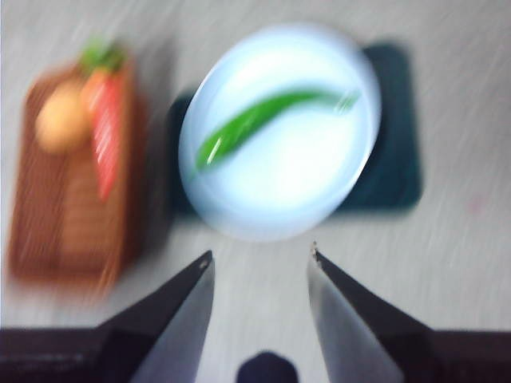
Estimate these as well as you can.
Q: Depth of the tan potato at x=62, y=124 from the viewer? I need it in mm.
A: 435
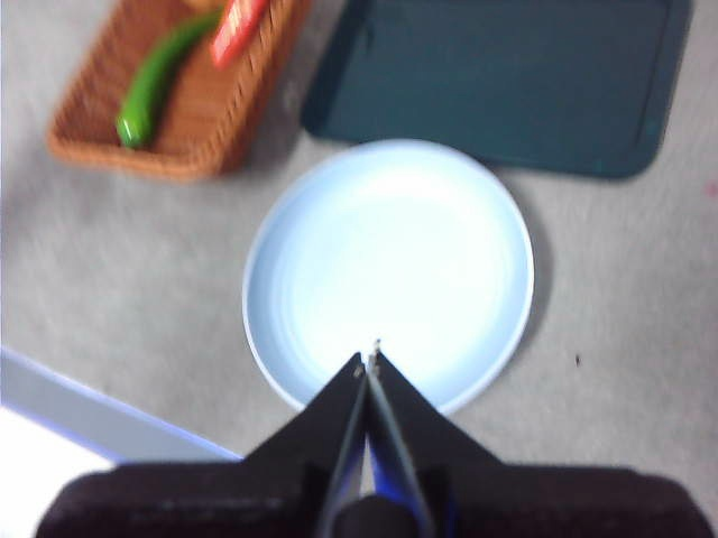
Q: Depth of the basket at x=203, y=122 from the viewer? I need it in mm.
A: 448
